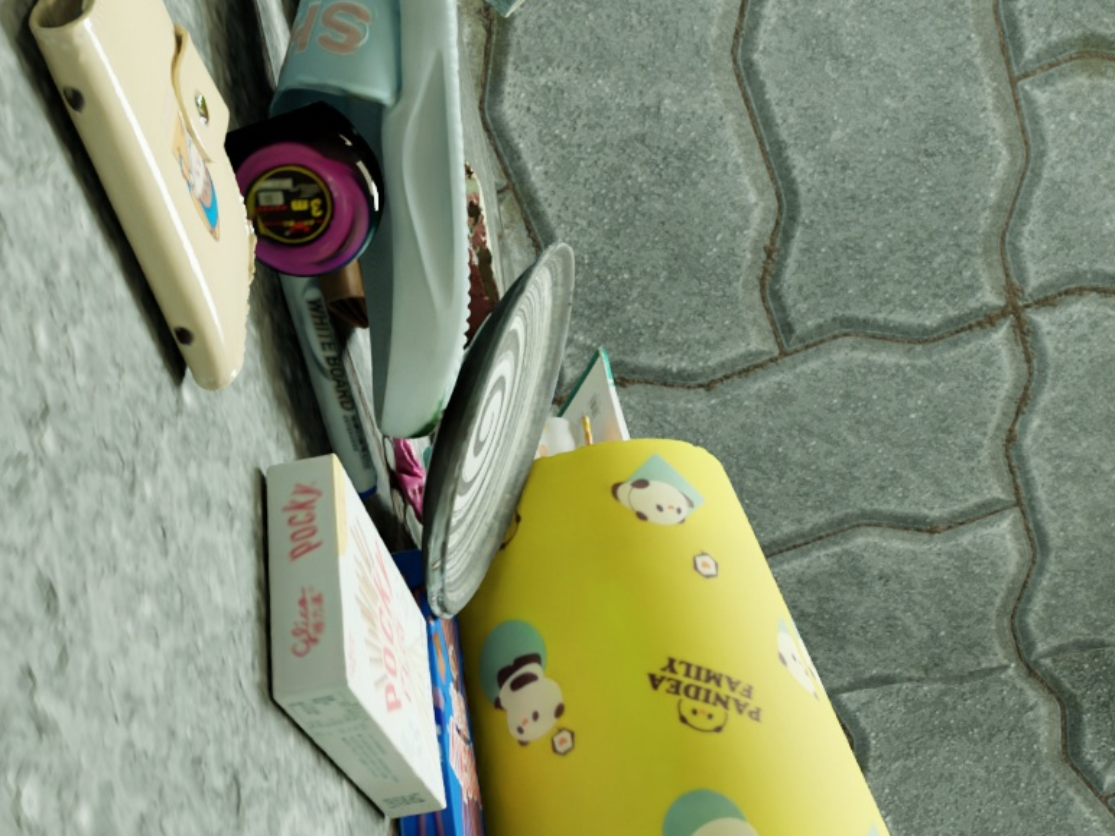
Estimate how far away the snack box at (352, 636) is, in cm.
49.5
